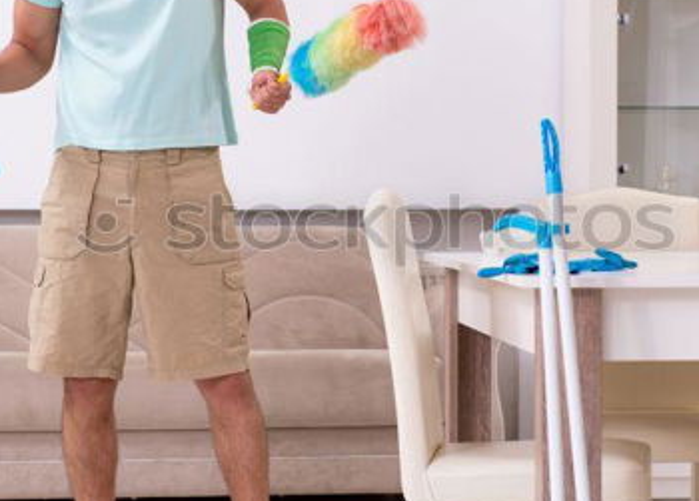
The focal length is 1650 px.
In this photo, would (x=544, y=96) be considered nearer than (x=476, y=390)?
No

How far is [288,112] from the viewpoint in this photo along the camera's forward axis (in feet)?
15.7

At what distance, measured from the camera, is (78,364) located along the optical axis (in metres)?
3.11

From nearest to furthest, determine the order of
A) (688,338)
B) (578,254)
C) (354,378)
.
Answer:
(688,338) → (578,254) → (354,378)

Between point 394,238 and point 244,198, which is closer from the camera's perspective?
point 394,238

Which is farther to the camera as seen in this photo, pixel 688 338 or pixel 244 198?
pixel 244 198

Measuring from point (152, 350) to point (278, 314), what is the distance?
5.09ft

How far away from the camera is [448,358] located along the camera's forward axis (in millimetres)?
3069

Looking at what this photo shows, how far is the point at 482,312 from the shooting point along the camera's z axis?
275 cm

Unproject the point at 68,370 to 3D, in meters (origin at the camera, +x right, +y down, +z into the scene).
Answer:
(-0.53, 0.23, 3.12)

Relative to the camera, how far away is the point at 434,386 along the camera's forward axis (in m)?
2.68

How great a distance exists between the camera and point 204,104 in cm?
313

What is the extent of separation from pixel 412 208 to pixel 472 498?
2434 millimetres

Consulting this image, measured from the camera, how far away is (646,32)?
4.53m

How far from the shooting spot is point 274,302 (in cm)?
468

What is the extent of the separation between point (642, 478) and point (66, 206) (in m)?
1.25

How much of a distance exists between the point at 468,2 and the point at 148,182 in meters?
1.98

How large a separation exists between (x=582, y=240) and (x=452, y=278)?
20.2 inches

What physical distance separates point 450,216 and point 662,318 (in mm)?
2599

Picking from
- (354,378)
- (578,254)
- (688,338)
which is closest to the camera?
(688,338)

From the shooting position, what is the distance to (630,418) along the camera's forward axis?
10.4 ft

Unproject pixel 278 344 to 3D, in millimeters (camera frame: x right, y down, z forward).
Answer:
(-200, 265, 4668)

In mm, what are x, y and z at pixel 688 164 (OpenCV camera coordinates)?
(950, -241, 4604)
